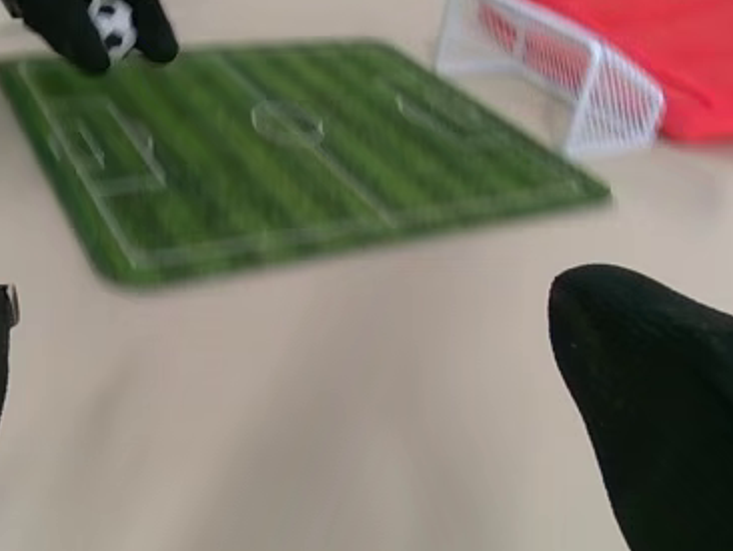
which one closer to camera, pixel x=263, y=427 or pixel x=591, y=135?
pixel x=263, y=427
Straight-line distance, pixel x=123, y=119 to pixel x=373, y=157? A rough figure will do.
about 11 cm
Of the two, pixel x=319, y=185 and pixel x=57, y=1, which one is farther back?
pixel x=319, y=185
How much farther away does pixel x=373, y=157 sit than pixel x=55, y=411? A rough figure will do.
about 16 cm
